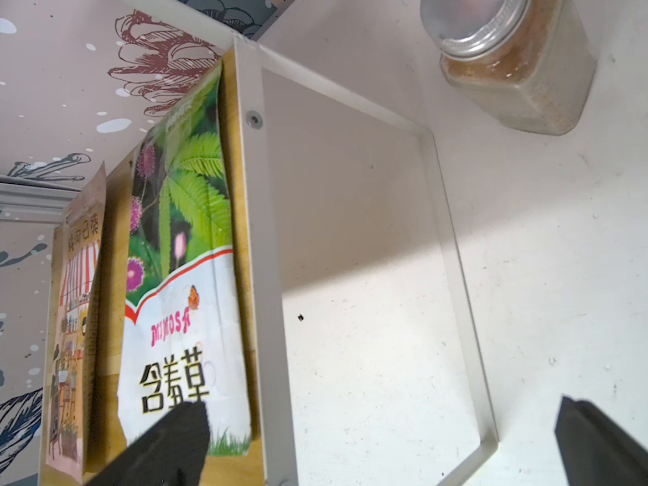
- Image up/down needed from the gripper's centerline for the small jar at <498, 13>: up
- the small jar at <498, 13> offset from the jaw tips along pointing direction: 9.3 cm
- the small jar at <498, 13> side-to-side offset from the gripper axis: 4.3 cm to the right
